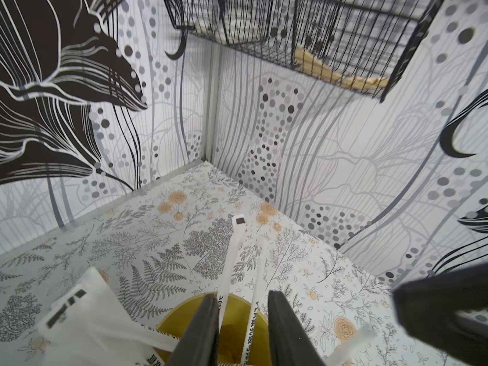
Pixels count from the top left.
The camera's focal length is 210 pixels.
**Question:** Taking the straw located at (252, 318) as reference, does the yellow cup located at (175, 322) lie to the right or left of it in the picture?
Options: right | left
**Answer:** left

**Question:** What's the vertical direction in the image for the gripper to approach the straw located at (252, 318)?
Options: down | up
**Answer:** down

